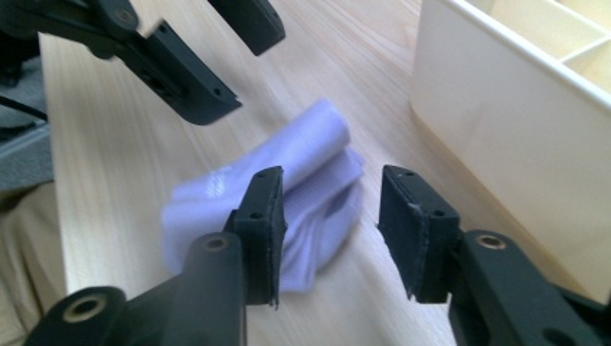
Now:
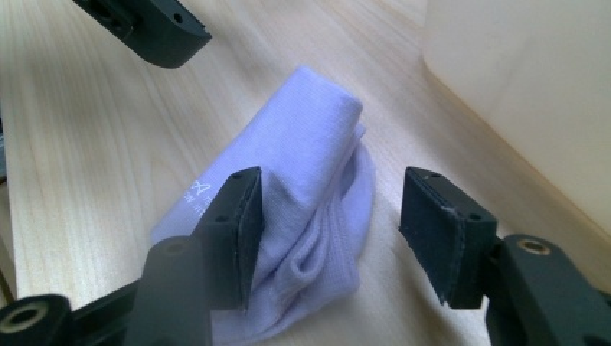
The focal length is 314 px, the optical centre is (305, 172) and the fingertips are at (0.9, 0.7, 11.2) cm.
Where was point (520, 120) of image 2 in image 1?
[483, 159]
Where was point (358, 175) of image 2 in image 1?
[344, 206]
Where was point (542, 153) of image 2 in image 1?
[500, 186]
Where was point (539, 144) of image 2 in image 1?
[497, 179]
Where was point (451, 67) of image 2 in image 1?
[432, 113]
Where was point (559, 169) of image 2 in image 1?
[512, 199]
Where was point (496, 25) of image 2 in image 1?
[462, 88]
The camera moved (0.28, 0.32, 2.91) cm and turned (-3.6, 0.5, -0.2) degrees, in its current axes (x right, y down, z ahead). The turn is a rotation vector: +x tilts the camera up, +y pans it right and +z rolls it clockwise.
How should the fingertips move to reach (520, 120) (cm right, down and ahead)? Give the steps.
Match in image 1: (483, 159)
Lens distortion: small
With the camera's turn undone = (483, 159) rotated by (3.6, -0.5, 0.2) degrees = (480, 140)
Disparity in x = 480 - 520 = -40 px
Pixels from centre = 480 - 305 = 175 px
Depth = (focal length · move right - pixels from centre · move ahead) / disparity = (314 · 0.28 - 175 · 2.91) / (-40) = (87.92 - 509.25) / (-40) = -421.33 / (-40) = 10.5 cm
Right of the camera = (x - centre x) · depth / focal length = (520 - 305) · 10.5 / 314 = 7.2 cm
Down from the camera = (y - centre y) · depth / focal length = (120 - 172) · 10.5 / 314 = -1.7 cm
Offset = (right, down, depth) - fingertips = (7.2, -1.7, 10.5) - (0.9, 0.7, 11.2) = (6.3, -2.4, -0.7) cm
If I closed now, would that point be between the fingertips? no
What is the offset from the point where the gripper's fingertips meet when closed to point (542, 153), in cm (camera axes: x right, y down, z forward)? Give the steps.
Match in image 1: (500, 186)
Lens distortion: small
With the camera's turn undone = (500, 186) rotated by (3.6, -0.5, 0.2) degrees = (496, 167)
Disparity in x = 496 - 542 = -46 px
Pixels from centre = 496 - 305 = 191 px
Depth = (focal length · move right - pixels from centre · move ahead) / disparity = (314 · 0.28 - 191 · 2.91) / (-46) = (87.92 - 555.81) / (-46) = -467.89 / (-46) = 10.2 cm
Right of the camera = (x - centre x) · depth / focal length = (542 - 305) · 10.2 / 314 = 7.7 cm
Down from the camera = (y - centre y) · depth / focal length = (153 - 172) · 10.2 / 314 = -0.6 cm
Offset = (right, down, depth) - fingertips = (7.7, -0.6, 10.2) - (0.9, 0.7, 11.2) = (6.8, -1.3, -1.0) cm
If I closed now, would that point be between the fingertips? no
